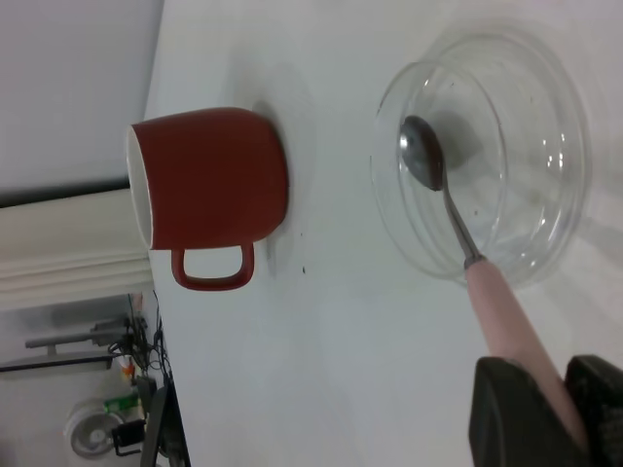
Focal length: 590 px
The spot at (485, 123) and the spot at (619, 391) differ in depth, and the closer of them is the spot at (619, 391).
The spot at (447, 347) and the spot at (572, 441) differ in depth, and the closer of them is the spot at (572, 441).
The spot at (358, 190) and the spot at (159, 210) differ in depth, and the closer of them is the spot at (358, 190).
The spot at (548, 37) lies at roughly 176 millimetres from the camera.
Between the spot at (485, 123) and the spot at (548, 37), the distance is 35 millimetres.
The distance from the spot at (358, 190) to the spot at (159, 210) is 122 millimetres.
